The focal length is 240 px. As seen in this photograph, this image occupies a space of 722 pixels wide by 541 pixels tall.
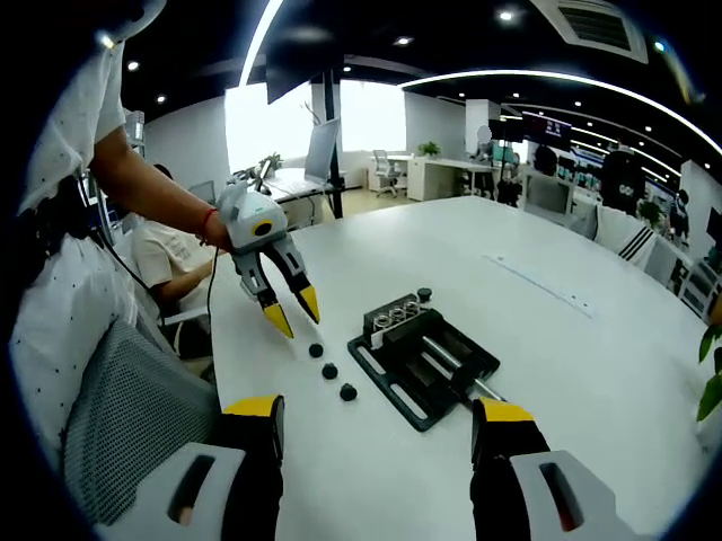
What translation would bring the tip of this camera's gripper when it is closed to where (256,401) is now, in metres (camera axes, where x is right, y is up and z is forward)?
(-0.074, -0.009, -0.002)

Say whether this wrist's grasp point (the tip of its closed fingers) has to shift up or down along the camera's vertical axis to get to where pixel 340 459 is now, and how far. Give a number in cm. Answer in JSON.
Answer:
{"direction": "down", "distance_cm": 10.4}

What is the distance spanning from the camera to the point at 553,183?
1.378 m

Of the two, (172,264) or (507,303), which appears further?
(172,264)

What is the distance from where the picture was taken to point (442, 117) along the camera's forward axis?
4741 mm

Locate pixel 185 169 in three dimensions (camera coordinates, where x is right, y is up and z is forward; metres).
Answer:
(-3.231, 2.044, 2.856)

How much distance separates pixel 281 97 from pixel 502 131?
350.7cm

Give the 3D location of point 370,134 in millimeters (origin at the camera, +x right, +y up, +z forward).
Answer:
(-17, 3176, 4277)

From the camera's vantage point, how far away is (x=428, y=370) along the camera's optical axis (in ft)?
0.806

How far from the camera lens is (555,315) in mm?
337

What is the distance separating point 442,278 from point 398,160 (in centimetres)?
415.7

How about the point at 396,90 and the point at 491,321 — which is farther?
the point at 396,90

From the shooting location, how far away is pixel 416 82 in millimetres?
3836

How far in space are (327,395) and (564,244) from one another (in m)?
0.844

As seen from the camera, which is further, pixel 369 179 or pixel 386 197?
pixel 369 179

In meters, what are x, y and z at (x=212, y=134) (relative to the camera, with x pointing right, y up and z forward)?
(-2.757, 2.649, 2.849)

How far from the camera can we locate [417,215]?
788 millimetres

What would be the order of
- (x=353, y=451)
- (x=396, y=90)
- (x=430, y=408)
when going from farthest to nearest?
(x=396, y=90) > (x=430, y=408) > (x=353, y=451)

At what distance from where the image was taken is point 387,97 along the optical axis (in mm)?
3999

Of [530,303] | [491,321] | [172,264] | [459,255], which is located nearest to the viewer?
[491,321]

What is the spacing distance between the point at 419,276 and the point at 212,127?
15.066 feet

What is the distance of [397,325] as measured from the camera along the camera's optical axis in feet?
0.914

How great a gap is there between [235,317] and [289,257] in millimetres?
162

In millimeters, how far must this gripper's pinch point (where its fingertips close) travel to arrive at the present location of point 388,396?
134

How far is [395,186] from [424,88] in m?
2.924

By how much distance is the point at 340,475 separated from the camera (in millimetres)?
172

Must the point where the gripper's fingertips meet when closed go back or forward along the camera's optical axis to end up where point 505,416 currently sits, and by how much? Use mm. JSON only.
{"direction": "back", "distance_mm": 20}
